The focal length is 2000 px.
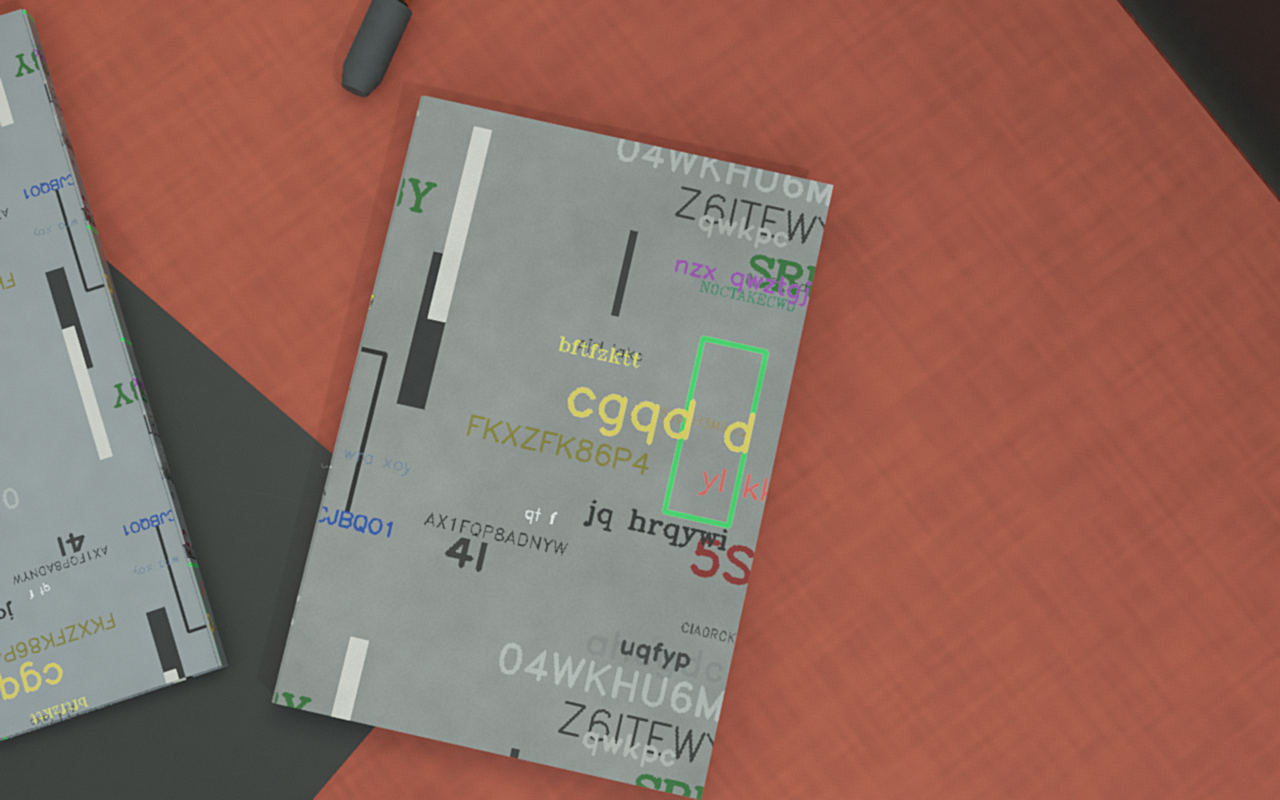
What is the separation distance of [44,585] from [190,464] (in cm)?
6.3

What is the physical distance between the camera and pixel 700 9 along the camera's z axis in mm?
715

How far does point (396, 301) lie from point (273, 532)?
0.09m

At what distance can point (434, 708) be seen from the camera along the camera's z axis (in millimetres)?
662

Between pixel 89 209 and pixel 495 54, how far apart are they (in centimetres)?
15.3

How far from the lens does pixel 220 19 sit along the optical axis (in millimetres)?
714

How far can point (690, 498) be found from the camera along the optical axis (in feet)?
2.21

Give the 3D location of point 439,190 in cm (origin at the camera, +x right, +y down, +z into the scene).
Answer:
(-6.9, -7.2, 68.6)

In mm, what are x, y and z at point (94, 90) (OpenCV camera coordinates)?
(-194, -110, 710)

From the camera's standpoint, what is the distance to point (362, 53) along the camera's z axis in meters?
0.70

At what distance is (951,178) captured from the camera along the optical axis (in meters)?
0.71

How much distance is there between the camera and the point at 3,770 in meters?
0.68

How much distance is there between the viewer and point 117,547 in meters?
0.67

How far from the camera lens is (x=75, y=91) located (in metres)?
0.71

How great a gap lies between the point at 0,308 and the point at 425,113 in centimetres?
16.0

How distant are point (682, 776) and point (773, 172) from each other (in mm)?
207

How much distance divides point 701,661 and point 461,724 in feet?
0.27

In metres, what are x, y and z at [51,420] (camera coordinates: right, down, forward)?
(-0.200, 0.007, 0.680)
